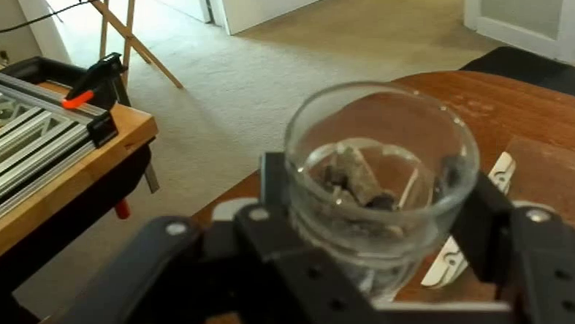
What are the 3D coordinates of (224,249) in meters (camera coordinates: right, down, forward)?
(-0.014, 0.019, 0.120)

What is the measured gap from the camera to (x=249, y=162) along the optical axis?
1.92 metres

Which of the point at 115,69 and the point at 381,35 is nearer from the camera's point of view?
the point at 115,69

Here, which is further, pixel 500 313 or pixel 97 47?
pixel 97 47

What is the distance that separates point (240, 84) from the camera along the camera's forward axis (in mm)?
2370

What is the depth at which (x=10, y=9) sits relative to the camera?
5.679 ft

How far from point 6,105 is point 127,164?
0.20 meters

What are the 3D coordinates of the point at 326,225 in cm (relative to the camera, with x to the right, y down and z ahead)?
(1.0, 1.6, 14.0)

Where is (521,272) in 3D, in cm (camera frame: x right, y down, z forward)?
(4.3, 2.0, 10.3)

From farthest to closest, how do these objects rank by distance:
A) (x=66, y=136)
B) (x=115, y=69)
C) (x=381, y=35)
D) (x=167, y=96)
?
(x=381, y=35) → (x=167, y=96) → (x=115, y=69) → (x=66, y=136)

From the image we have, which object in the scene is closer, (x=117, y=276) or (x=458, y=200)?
(x=117, y=276)

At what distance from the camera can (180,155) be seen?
6.622ft

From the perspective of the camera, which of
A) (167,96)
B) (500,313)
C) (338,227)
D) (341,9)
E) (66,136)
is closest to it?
(500,313)

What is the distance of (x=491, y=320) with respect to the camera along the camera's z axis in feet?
0.32

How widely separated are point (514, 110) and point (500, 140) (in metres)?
0.06

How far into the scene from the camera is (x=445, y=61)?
228.4 cm

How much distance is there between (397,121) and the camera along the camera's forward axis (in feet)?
0.53

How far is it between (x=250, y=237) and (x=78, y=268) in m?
1.70

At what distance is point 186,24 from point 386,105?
2990 mm

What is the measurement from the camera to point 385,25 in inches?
103.00

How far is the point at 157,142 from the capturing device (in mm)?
2115

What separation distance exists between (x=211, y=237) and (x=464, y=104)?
2.108ft

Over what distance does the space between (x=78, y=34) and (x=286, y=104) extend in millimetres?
1588
